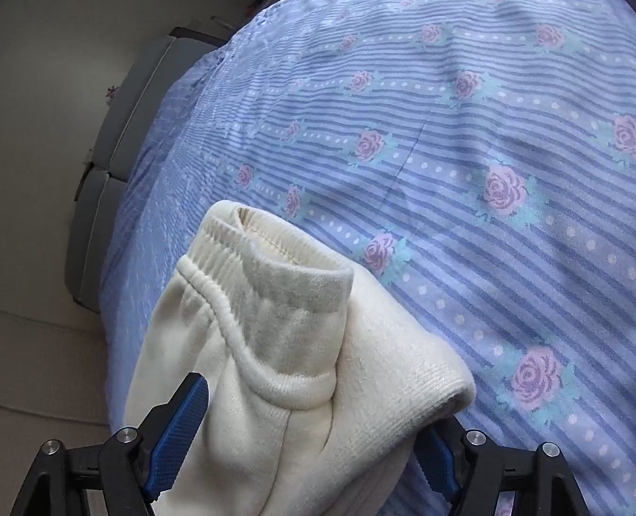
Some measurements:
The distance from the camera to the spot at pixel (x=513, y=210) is 8.8 cm.
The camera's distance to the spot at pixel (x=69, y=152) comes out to 128.0 cm.
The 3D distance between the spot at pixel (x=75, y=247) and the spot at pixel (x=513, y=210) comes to 205.4 cm.
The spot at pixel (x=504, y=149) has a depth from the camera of 9.5 cm.
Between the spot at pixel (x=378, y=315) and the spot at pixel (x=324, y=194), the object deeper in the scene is the spot at pixel (x=324, y=194).
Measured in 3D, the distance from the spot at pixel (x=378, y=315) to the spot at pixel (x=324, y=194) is 9.2 cm.
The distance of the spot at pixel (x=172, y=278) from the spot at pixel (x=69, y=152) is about 197.3 cm.
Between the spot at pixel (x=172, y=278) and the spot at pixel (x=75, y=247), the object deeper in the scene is the spot at pixel (x=75, y=247).
